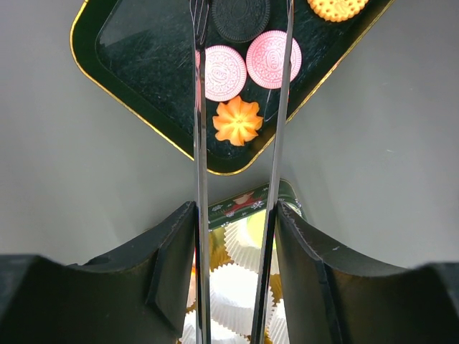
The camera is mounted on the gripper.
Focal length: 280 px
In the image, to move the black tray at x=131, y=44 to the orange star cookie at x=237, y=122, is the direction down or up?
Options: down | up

down

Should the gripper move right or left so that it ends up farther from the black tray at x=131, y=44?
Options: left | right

right

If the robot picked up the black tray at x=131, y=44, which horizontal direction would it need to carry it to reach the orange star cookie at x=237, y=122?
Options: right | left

right

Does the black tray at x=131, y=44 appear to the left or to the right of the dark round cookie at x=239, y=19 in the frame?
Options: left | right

left

